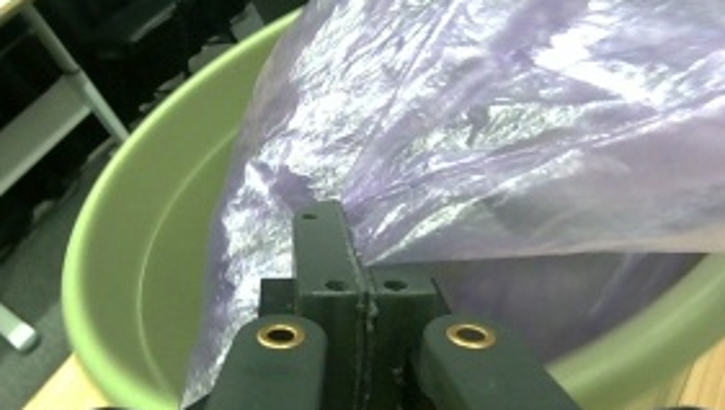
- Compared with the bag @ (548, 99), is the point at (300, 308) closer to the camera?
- yes
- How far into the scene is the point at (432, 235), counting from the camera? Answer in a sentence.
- Seen from the camera, the point at (432, 235) lies at a depth of 9.9 centimetres.
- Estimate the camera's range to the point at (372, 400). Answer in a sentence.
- From the lens, the point at (372, 400) is about 8.5 centimetres away.
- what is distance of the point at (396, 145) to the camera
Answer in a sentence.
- In this image, the depth of the point at (396, 145) is roughly 11.9 centimetres.
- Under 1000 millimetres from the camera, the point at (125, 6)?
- no
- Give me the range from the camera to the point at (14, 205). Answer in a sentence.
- In this image, the depth of the point at (14, 205) is roughly 192.3 centimetres.
